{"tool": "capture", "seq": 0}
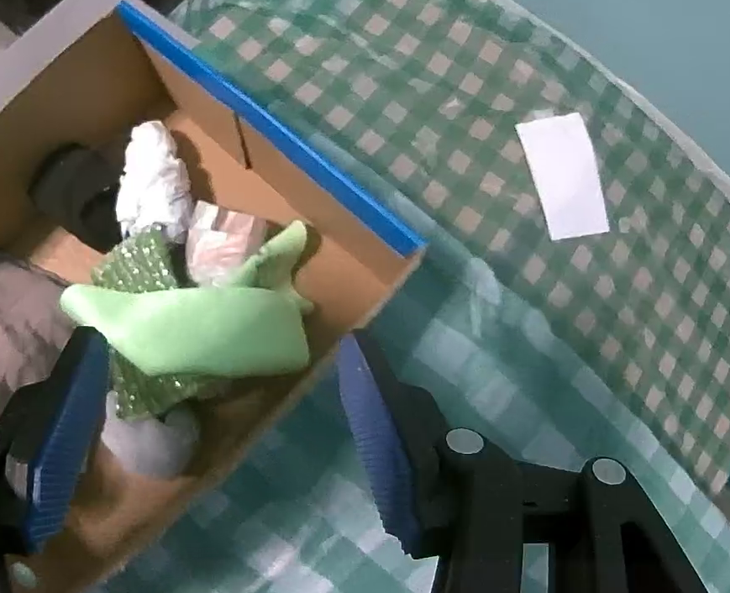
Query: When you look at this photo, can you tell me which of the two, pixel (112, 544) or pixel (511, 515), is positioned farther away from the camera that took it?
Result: Pixel (112, 544)
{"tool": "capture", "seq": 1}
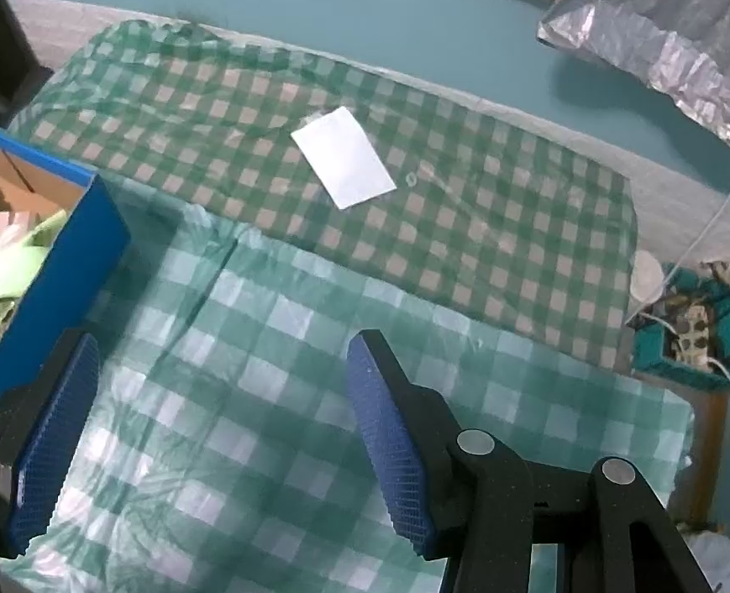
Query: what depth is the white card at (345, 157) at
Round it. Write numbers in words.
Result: Thirty-five inches
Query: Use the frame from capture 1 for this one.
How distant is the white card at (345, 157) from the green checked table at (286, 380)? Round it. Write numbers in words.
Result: Twenty-two inches
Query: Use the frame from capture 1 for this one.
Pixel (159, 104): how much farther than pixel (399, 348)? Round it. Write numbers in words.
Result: Seventeen inches
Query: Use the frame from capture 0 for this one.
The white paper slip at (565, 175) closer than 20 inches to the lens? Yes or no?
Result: No
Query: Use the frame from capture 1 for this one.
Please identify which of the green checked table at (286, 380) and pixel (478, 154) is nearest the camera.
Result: The green checked table at (286, 380)
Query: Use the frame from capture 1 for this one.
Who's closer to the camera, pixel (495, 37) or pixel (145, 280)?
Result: Pixel (145, 280)
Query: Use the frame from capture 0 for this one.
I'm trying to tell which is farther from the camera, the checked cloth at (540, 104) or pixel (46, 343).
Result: The checked cloth at (540, 104)
